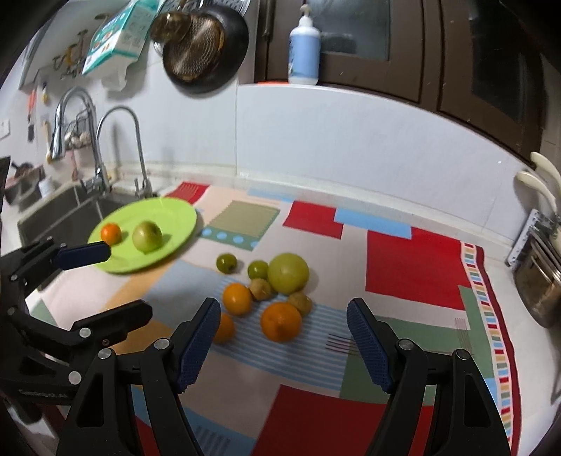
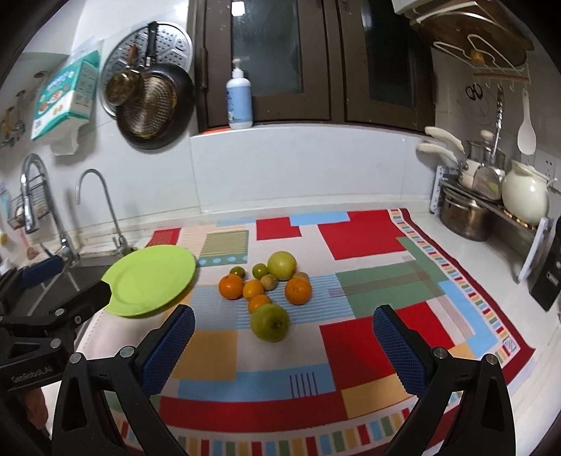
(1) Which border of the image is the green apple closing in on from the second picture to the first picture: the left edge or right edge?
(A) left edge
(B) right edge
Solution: (A)
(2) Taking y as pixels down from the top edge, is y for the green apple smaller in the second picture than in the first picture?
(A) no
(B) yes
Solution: (A)
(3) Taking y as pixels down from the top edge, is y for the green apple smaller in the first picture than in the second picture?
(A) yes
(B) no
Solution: (A)
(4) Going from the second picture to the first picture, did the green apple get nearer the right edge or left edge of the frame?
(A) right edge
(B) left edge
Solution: (B)
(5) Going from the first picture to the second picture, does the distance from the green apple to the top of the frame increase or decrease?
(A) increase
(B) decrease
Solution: (A)
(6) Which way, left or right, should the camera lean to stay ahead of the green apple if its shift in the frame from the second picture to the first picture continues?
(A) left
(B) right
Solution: (A)
